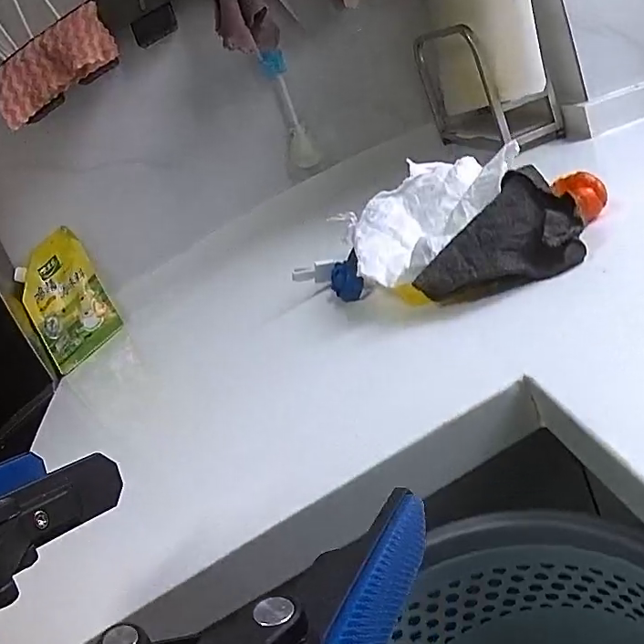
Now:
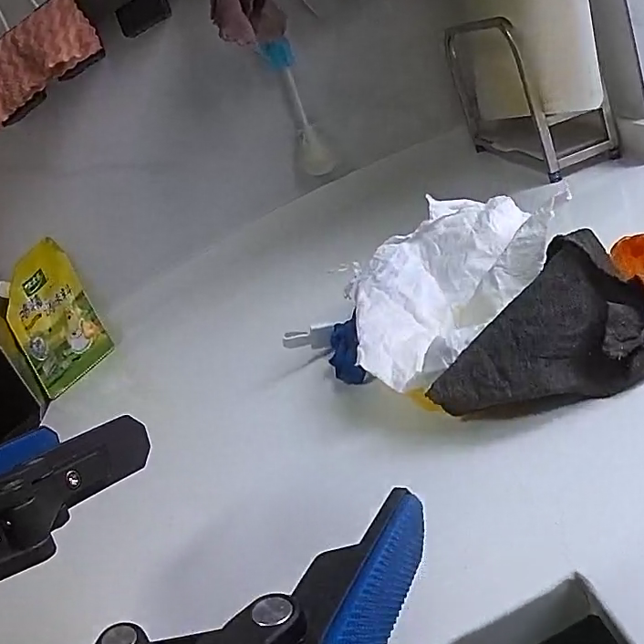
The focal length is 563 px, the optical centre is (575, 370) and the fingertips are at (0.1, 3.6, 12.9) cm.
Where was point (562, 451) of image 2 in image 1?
[514, 312]
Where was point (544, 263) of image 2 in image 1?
[498, 191]
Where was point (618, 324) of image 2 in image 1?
[553, 223]
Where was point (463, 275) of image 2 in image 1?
[438, 214]
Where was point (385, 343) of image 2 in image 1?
[379, 257]
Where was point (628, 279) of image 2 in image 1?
[560, 195]
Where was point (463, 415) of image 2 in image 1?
[440, 300]
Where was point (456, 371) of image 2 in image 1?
[435, 265]
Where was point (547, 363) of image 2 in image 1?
[502, 253]
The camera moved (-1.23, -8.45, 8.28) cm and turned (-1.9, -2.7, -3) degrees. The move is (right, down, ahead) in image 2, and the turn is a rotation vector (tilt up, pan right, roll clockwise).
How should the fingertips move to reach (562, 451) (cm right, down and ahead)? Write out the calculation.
Same point in image 1: (514, 312)
Lens distortion: small
Without the rotation = (514, 312) rotated by (1.9, 2.7, 3) degrees = (544, 291)
Disparity in y = 291 − 451 = -160 px
Pixels from centre = 291 − 370 = -79 px
Depth = (focal length × move down − pixels from centre × move ahead) ÷ disparity = (563 × (-8.45) − (-79) × 8.28) ÷ (-160) = (-4757.35 − (-654.12)) ÷ (-160) = -4103.23 ÷ (-160) = 25.6 cm
Right of the camera = (x − centre x) × depth ÷ focal length = (562 − 575) × 25.6 ÷ 563 = -0.6 cm
Down from the camera = (y − centre y) × depth ÷ focal length = (451 − 370) × 25.6 ÷ 563 = 3.7 cm
Offset = (right, down, depth) − fingertips = (-0.6, 3.7, 25.6) − (0.1, 3.6, 12.9) = (-0.7, 0.1, 12.7) cm
Between the fingers? no
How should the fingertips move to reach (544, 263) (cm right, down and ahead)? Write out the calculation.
Same point in image 1: (498, 191)
Lens distortion: too large to triangulate
Depth ≈ 30.9 cm
Right of the camera ≈ -1.8 cm
Down from the camera ≈ -6.0 cm
Offset = (right, down, depth) − fingertips = (-1.8, -6.0, 30.9) − (0.1, 3.6, 12.9) = (-1.9, -9.6, 18.0) cm
Between the fingers? no
